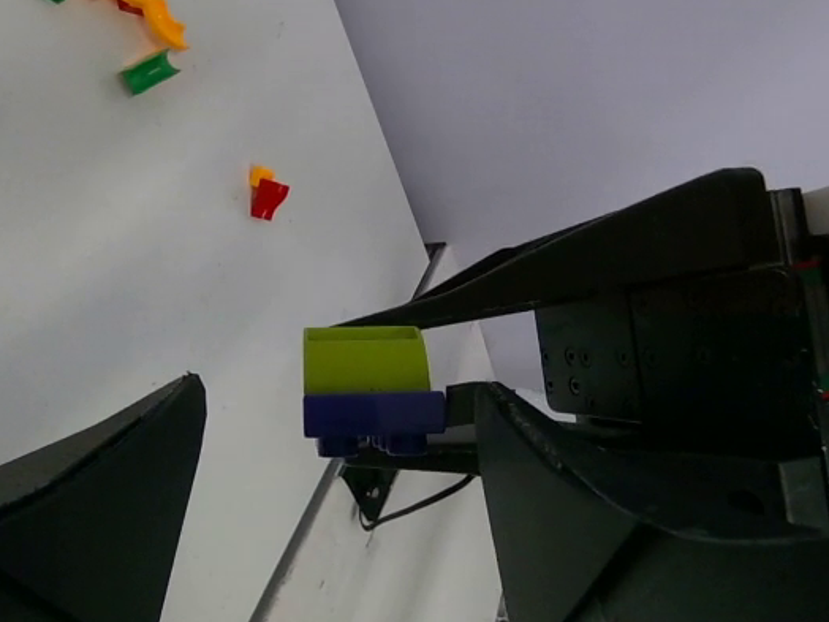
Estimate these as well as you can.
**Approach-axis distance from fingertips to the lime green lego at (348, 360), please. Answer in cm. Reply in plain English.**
Along where the gripper points, the separation between its tips and the lime green lego at (348, 360) is 1.1 centimetres.

